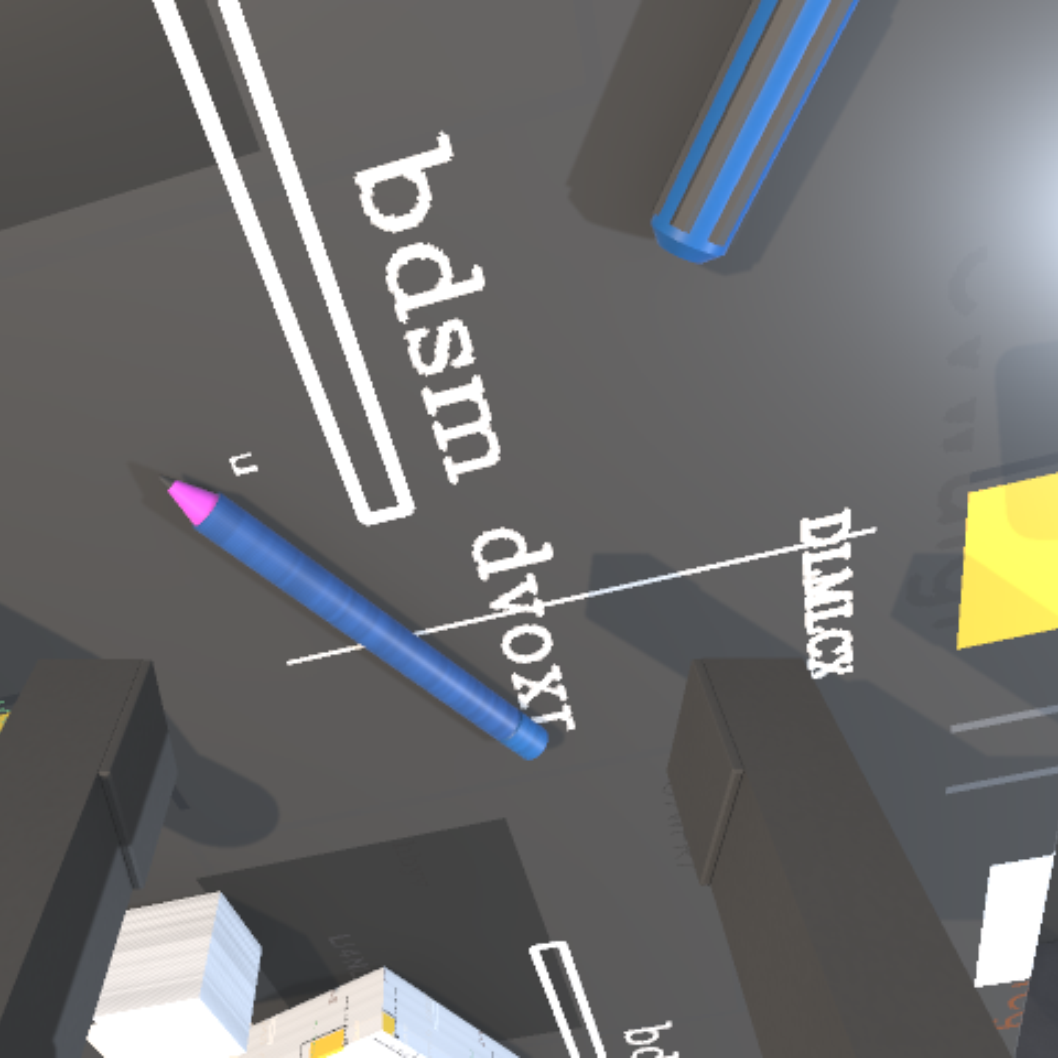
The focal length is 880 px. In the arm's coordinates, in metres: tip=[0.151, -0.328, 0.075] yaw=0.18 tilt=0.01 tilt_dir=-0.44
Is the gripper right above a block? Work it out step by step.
Block: at (181, 981)
Going straight down, the gripper lands at: (418, 359)
Gap right in the picture ~ -0.073 m
Gap up in the picture ~ -0.193 m
Picture right, in the arm's axes = (cos(yaw), sin(yaw)) = (cos(0.18), sin(0.18)) = (0.984, 0.179)
Picture up, in the arm's axes = (-sin(yaw), cos(yaw)) = (-0.179, 0.984)
Move = gap right * picture right + gap up * picture up = -0.073 * (0.984, 0.179) + (-0.193) * (-0.179, 0.984) = (-0.037, -0.203) m
New position = tip + move = (0.151, -0.328) + (-0.037, -0.203) = (0.114, -0.531) m
Length of the move = sqrt((-0.037)**2 + (-0.203)**2) = 0.206 m
Lined up (within 0.02 m)? 0.206 >= 0.02, so no
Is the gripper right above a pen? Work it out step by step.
Pen: at (355, 616)
Going straight down, the gripper lands at: (418, 359)
Gap right in the picture ~ -0.016 m
Gap up in the picture ~ -0.064 m
Picture right, in the arm's axes = (cos(yaw), sin(yaw)) = (cos(0.18), sin(0.18)) = (0.984, 0.179)
Picture up, in the arm's axes = (-sin(yaw), cos(yaw)) = (-0.179, 0.984)
Move = gap right * picture right + gap up * picture up = -0.016 * (0.984, 0.179) + (-0.064) * (-0.179, 0.984) = (-0.004, -0.066) m
New position = tip + move = (0.151, -0.328) + (-0.004, -0.066) = (0.147, -0.394) m
Length of the move = sqrt((-0.004)**2 + (-0.066)**2) = 0.066 m
Lined up (within 0.02 m)? 0.066 >= 0.02, so no
